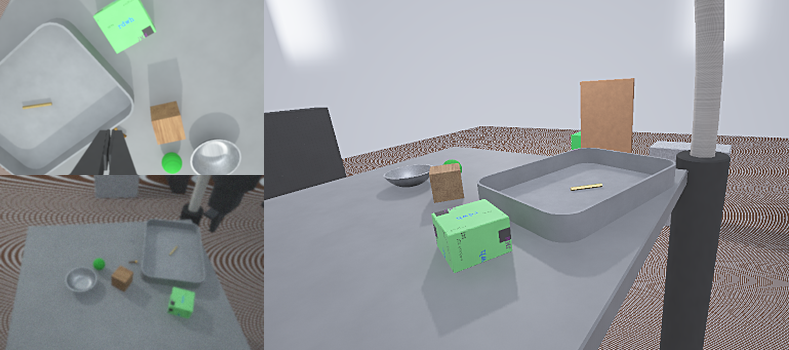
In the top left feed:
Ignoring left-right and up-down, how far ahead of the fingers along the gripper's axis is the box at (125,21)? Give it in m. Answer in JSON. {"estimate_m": 0.268}
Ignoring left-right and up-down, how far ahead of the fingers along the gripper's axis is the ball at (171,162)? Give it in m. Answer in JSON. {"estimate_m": 0.274}
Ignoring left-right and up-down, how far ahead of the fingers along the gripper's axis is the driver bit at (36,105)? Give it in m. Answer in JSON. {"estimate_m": 0.302}
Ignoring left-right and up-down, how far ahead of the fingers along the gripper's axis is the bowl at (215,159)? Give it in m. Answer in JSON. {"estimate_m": 0.304}
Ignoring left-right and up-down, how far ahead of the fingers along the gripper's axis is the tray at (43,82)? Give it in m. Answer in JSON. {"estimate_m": 0.308}
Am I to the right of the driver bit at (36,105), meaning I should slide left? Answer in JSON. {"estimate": true}
